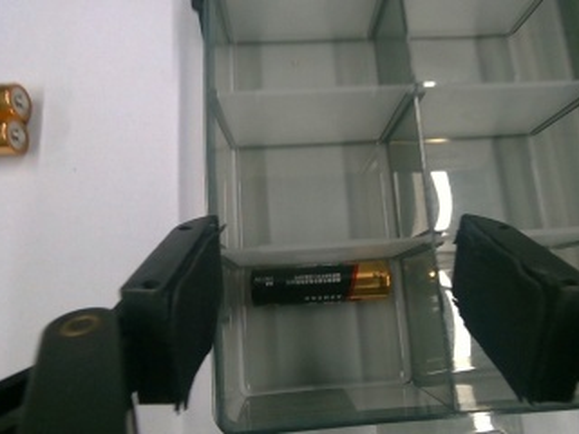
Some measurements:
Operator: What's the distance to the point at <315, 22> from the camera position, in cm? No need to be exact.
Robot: 16 cm
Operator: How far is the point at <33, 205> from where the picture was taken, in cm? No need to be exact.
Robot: 16 cm
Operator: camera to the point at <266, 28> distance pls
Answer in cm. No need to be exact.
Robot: 16 cm
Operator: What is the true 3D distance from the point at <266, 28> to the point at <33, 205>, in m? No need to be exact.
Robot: 0.12 m
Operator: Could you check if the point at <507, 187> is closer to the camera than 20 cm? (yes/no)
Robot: yes
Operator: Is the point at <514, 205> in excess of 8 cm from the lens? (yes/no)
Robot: yes
